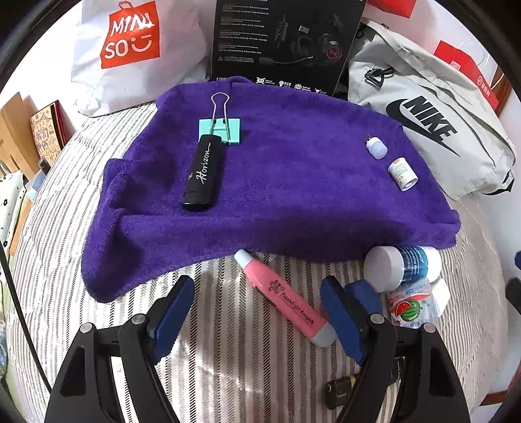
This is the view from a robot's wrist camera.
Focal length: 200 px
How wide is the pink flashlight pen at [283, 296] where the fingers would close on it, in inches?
0.6 in

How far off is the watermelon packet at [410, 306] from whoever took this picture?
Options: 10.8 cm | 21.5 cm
10.8 cm

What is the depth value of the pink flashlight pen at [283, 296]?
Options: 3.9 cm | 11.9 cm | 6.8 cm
11.9 cm

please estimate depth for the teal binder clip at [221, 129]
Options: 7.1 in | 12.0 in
7.1 in

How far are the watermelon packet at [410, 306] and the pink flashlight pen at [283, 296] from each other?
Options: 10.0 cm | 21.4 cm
10.0 cm

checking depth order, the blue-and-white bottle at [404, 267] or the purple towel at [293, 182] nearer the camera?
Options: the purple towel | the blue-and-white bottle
the blue-and-white bottle

